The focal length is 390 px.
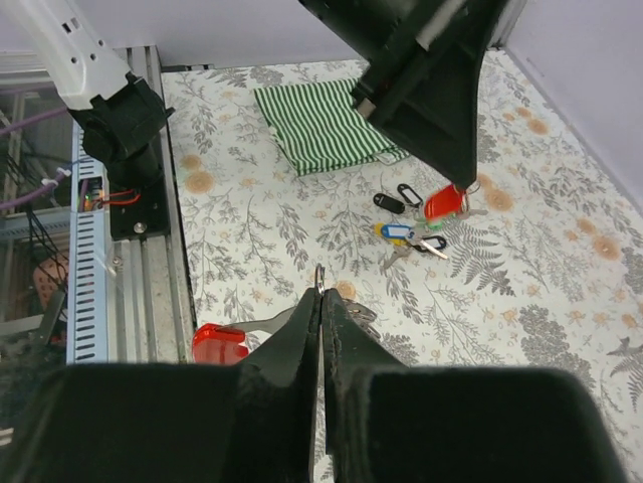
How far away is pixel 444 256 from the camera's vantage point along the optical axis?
0.537 m

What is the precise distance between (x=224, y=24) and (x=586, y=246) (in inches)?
27.61

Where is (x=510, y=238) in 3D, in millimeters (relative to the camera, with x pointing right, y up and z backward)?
(271, 10, -571)

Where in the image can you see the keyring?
(320, 273)

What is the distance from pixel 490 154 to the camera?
0.660 meters

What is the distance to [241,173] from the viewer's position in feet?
1.867

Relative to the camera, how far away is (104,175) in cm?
53.8

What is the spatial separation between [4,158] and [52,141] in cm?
6.4

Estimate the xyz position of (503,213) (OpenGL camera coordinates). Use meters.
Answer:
(0.271, 0.049, -0.594)

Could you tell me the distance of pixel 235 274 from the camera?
0.486 metres

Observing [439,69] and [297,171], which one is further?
[297,171]

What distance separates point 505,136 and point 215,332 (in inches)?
26.73

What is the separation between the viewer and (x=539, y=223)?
0.593 m

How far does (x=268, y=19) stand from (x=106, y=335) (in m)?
0.596

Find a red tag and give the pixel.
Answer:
[218,343]

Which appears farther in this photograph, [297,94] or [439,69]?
[297,94]

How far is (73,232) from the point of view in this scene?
486 mm

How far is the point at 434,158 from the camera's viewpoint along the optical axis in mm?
251

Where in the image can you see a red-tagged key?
[442, 200]

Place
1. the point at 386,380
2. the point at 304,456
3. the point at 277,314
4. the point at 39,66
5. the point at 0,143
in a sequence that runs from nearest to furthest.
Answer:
the point at 386,380, the point at 304,456, the point at 277,314, the point at 0,143, the point at 39,66
